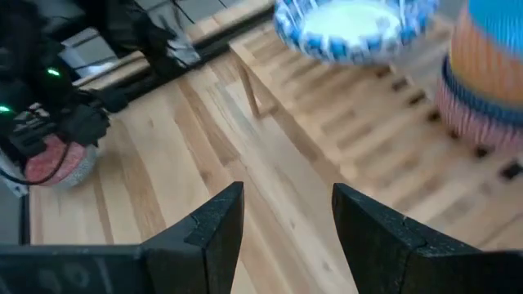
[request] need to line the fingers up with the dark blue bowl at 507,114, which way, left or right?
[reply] Right, I think.
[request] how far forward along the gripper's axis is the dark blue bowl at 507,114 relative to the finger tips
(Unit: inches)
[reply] 3.9 in in the pointing direction.
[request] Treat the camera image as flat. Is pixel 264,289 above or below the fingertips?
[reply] Pixel 264,289 appears below the fingertips in the camera image.
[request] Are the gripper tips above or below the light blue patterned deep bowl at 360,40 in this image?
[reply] The gripper tips appear below the light blue patterned deep bowl at 360,40 in the image.
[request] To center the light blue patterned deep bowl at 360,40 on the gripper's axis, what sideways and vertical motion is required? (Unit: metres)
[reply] To center the light blue patterned deep bowl at 360,40 on the tool axis, the gripper moves 0.088 m right and 0.064 m up.
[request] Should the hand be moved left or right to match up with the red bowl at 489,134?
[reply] Right.
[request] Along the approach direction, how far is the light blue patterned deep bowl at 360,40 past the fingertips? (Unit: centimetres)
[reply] Close to 20.1 cm.
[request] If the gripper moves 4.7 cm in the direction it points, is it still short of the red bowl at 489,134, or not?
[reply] Yes.
